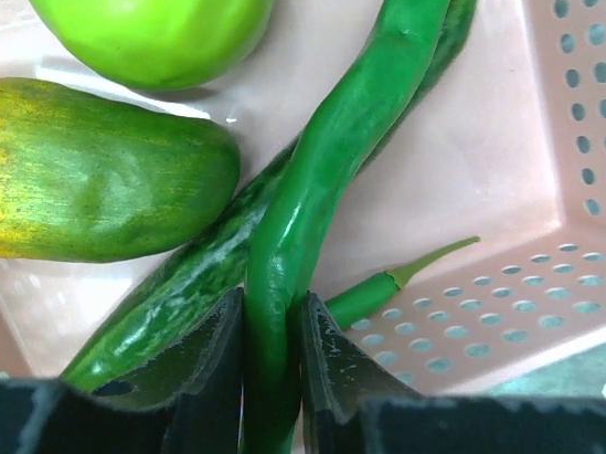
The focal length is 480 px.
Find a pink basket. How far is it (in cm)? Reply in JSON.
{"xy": [602, 264], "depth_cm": 19.8}
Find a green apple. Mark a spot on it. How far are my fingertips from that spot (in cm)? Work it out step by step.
Where the fingertips would meet: pixel (276, 301), depth ≈ 14.9 cm
Green apple: pixel (155, 21), depth ≈ 13.3 cm
Ahead = object depth - fingertip depth = 13.3 - 14.9 = -1.6 cm
Right of the fingertips ≈ -3.4 cm
Down from the fingertips ≈ -8.0 cm
Straight-line distance = √(ahead² + right² + down²) = √((-1.6)² + (-3.4)² + (-8.0)²) = 8.8 cm
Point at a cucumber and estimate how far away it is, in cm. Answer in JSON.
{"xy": [171, 297], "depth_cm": 17.8}
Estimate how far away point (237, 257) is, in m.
0.180
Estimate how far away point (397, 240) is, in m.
0.228
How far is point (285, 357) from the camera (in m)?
0.125
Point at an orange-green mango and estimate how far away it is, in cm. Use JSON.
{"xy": [50, 170], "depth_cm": 14.7}
